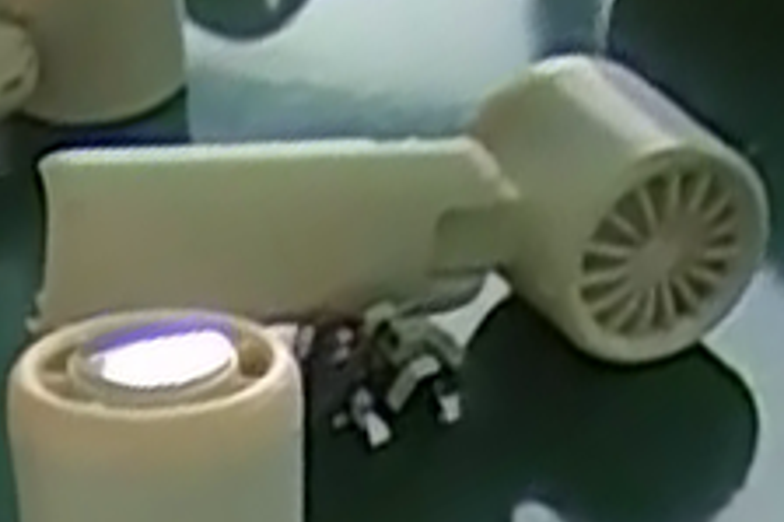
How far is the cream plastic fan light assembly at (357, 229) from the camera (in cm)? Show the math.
Edge pixels: (37, 172), (768, 216)
Actual size ≈ 16.1 cm
Apparent size = √((768 − 37)² + (216 − 172)²) = 732 px
Focal length ≈ 2320 px
Distance = focal length × actual size / apparent size = 2320 × 16.1 / 732 = 51.0 cm
